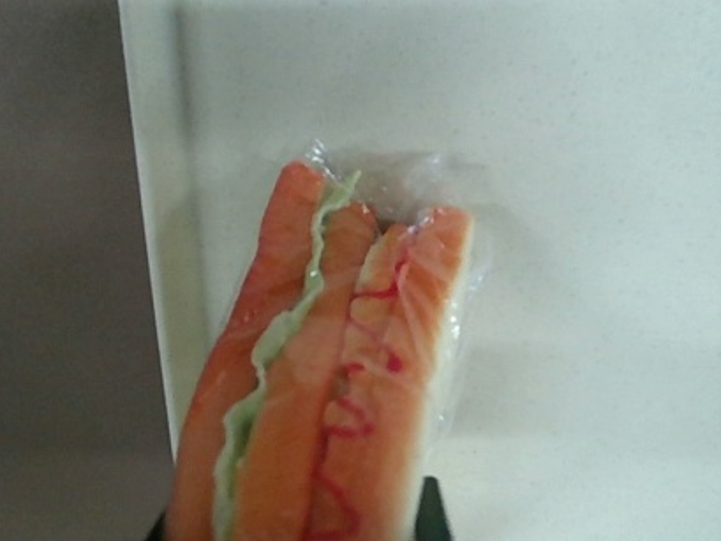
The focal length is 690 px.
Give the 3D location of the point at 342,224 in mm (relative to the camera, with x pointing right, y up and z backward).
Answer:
(-4, 11, -165)

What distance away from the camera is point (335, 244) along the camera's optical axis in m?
0.162

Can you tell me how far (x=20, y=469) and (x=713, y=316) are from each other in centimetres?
23.7

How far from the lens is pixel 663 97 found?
168mm

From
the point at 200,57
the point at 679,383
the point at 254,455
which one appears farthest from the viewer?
the point at 679,383

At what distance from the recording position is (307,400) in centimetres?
13.1

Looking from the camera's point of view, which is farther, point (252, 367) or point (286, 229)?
point (286, 229)

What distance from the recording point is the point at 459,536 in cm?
23.0

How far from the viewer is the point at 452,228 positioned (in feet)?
0.545

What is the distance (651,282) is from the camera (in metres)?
0.187

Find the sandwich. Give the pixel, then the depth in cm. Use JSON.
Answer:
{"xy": [325, 422], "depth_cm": 12.9}

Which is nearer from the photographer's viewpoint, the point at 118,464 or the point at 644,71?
the point at 644,71

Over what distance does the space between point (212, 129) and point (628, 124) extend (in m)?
0.108

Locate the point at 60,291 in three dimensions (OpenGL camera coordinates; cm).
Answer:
(-9.4, -0.7, -21.4)

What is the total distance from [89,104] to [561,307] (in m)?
0.143

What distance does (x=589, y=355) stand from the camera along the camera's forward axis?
0.649 ft

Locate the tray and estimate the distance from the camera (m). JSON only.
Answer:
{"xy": [677, 122], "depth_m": 0.170}

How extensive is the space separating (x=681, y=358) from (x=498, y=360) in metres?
0.052

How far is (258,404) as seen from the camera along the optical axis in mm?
133
